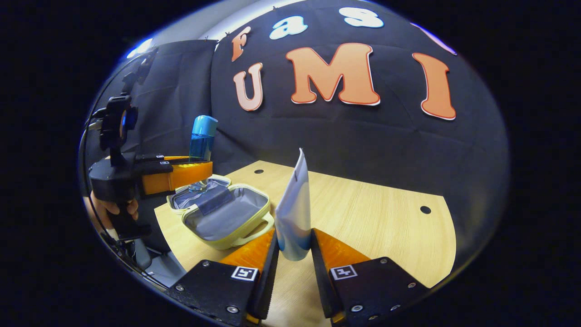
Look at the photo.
Query: Work out which of the tube seen at (293, 214) and the counter seen at (372, 214) is closer to the camera.
Result: The tube
Query: Compared with the spot at (214, 201), is the spot at (361, 166) closer to the camera? True or false?
Result: False
Query: What's the camera's distance to the spot at (254, 267)?
Result: Roughly 2.9 inches
Query: Estimate the distance between the camera and the spot at (366, 231).
Result: Roughly 14.0 inches
Query: How far off is the spot at (242, 203) from whoever took this picture?
Result: Roughly 20.7 inches
